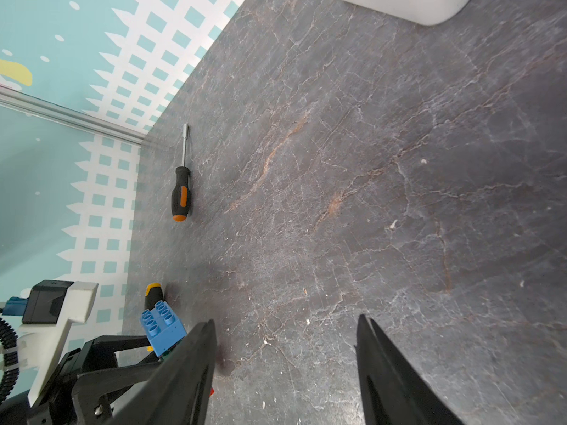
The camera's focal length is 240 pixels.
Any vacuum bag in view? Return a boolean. False
